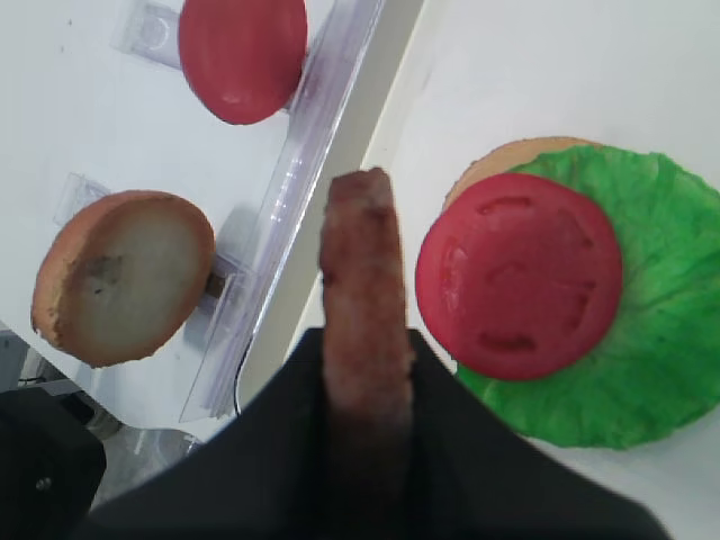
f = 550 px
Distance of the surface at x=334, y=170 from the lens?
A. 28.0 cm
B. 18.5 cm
A.
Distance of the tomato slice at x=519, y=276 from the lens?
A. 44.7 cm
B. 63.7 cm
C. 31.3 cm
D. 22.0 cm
D.
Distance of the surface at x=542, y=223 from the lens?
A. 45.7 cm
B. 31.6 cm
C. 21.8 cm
C.
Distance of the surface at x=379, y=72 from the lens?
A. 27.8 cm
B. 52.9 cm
A.
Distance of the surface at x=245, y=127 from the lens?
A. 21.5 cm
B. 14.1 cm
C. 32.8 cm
C.
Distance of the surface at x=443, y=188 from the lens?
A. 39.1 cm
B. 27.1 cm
B.
